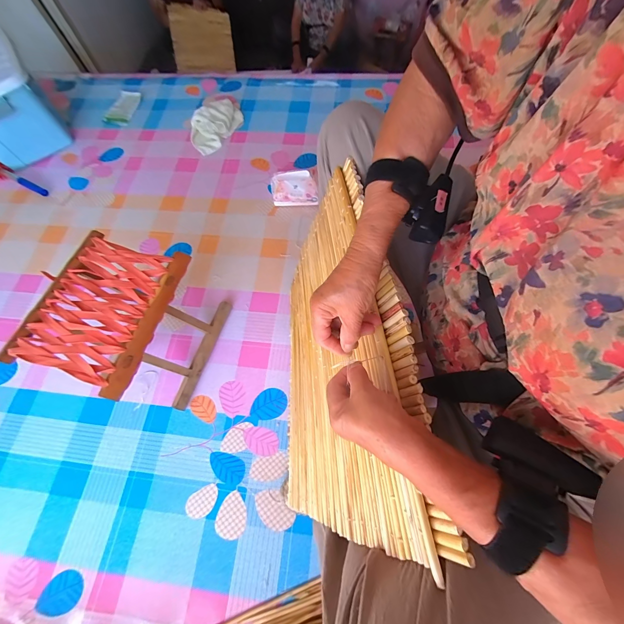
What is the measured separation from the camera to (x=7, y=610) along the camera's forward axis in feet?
1.735

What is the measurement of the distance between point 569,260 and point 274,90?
116.4cm

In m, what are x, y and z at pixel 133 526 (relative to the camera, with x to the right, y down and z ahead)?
(-0.364, 0.439, 0.580)

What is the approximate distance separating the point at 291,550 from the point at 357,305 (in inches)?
21.73

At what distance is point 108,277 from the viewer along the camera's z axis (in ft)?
1.750

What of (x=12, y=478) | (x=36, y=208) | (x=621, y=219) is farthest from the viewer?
(x=36, y=208)

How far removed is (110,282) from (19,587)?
1.999ft

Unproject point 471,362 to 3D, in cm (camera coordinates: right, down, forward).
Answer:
(16.3, 5.2, 29.0)

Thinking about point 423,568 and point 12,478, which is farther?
point 12,478

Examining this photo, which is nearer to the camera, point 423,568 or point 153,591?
point 423,568

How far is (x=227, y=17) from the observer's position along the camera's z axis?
1540 millimetres

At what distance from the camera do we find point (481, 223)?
10.26 inches

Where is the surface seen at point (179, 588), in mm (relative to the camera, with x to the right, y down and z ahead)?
(-253, 528, 542)

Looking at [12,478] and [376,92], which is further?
[376,92]

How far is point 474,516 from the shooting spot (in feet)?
0.632

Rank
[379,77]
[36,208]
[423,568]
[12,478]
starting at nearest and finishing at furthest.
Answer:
[423,568], [12,478], [36,208], [379,77]

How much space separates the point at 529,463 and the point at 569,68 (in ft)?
0.880

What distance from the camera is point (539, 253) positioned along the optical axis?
0.684ft

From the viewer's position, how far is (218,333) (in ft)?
2.402

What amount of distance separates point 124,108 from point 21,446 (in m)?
1.131

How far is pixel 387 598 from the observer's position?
24.8 centimetres

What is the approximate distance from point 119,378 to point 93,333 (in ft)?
0.332

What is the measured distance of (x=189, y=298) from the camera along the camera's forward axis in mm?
785
